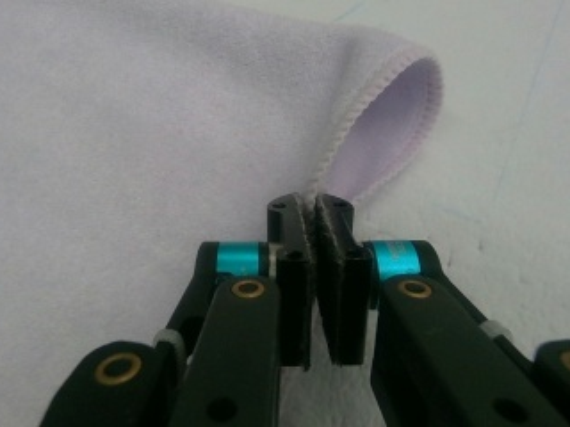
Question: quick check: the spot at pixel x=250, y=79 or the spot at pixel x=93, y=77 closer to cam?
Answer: the spot at pixel x=250, y=79

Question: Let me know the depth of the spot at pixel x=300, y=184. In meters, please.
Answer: approximately 0.106 metres

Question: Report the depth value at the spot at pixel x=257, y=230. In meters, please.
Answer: approximately 0.103 metres

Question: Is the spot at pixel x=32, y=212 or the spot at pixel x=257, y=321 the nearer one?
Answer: the spot at pixel x=257, y=321

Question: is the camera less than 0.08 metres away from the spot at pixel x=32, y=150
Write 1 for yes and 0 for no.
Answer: 0

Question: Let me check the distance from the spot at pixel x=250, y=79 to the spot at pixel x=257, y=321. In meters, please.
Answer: approximately 0.092 metres

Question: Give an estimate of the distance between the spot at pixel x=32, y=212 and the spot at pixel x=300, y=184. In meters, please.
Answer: approximately 0.094 metres

